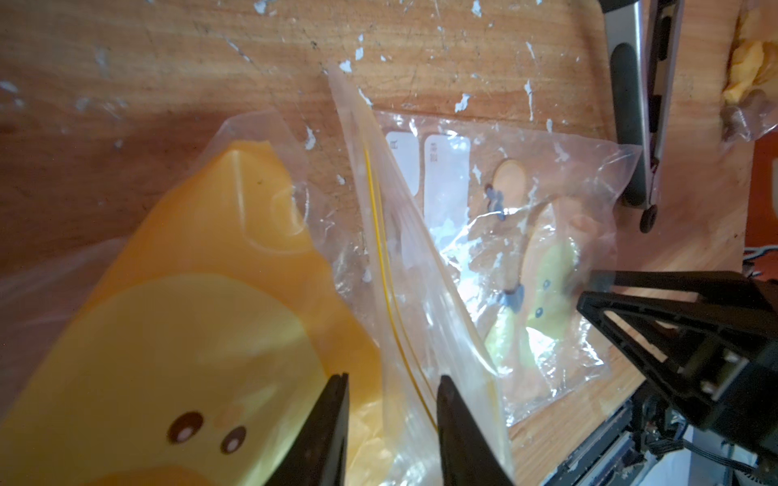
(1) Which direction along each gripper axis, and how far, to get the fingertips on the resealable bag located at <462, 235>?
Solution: right by 37 mm, up by 21 mm, forward by 68 mm
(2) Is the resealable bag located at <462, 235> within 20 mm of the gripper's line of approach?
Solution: no
